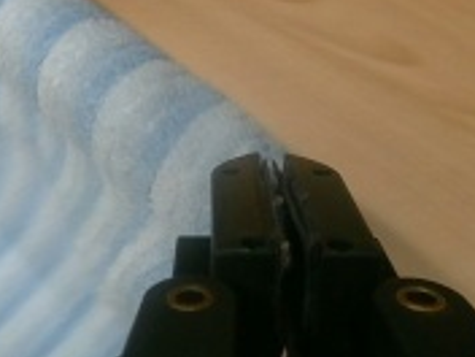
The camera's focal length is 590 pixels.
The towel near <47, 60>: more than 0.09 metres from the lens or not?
Yes.
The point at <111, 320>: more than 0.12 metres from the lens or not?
Yes.
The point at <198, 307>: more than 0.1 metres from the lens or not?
No.
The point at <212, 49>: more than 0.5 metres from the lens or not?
No.
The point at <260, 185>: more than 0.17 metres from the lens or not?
No.
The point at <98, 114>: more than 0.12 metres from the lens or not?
Yes.
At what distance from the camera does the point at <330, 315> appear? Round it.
Around 0.08 metres.
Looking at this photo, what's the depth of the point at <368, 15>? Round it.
Around 0.24 metres.
